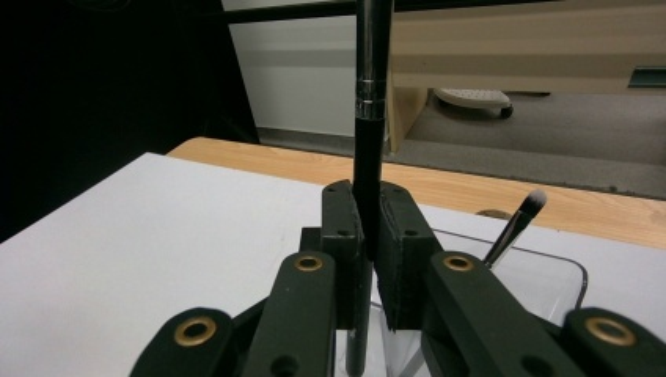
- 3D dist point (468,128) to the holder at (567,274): 1.55 m.
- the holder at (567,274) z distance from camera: 0.27 m.
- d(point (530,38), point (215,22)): 1.11 m.
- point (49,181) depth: 1.13 m.
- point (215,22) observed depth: 1.27 m.
